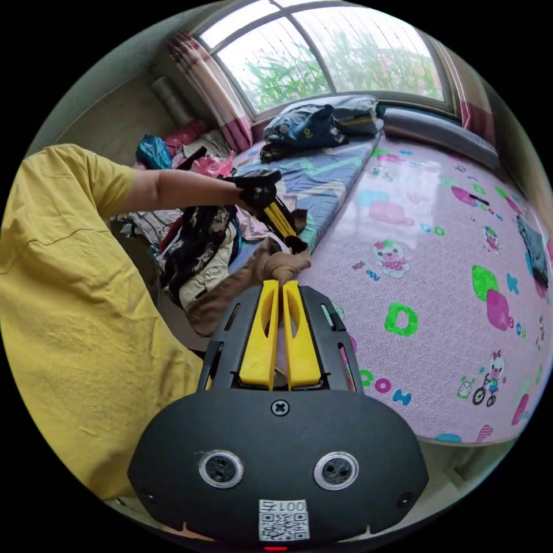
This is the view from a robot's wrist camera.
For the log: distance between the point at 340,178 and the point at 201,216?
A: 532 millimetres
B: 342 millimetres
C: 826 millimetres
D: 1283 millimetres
C
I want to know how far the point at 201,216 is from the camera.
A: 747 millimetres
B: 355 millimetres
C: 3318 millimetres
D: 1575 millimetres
A
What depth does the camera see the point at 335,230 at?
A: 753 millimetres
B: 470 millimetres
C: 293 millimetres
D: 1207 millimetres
A
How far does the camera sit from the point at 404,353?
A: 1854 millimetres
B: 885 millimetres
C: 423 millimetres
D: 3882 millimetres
C
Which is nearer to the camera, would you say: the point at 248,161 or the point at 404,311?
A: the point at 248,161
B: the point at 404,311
B
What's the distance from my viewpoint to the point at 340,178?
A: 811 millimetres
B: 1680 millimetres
A
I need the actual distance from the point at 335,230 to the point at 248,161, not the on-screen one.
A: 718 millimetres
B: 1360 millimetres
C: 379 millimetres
B
